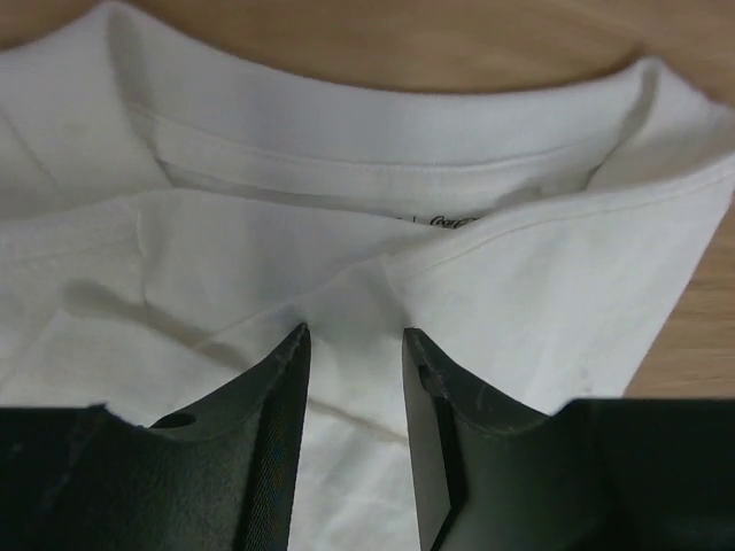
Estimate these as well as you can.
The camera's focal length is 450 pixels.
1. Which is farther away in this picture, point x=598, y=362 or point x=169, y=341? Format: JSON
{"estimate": "point x=598, y=362"}
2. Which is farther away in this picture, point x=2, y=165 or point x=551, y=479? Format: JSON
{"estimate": "point x=2, y=165"}
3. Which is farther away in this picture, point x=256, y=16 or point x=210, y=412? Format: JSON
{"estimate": "point x=256, y=16"}
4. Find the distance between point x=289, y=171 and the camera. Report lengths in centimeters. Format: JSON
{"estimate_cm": 13.6}
